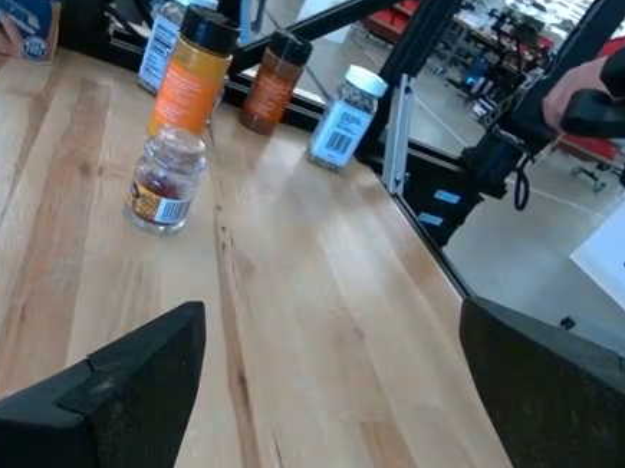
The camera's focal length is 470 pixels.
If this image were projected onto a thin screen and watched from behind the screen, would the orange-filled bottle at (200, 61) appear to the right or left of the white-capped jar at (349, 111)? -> right
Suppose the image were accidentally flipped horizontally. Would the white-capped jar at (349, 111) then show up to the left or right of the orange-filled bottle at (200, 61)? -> left
